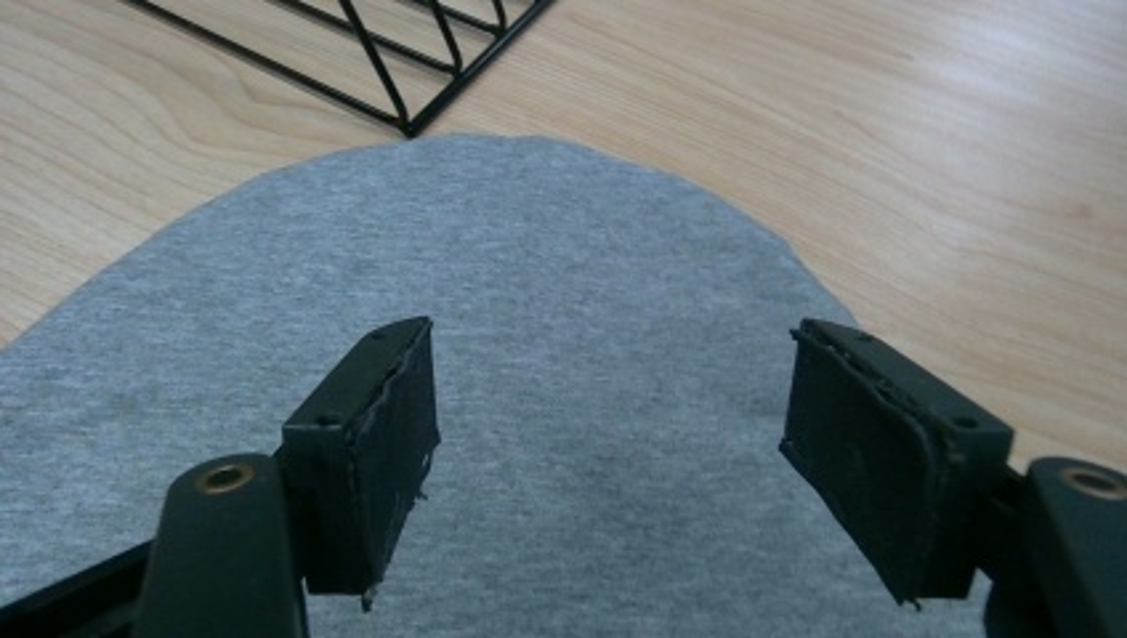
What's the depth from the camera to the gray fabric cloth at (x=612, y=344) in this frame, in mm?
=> 159 millimeters
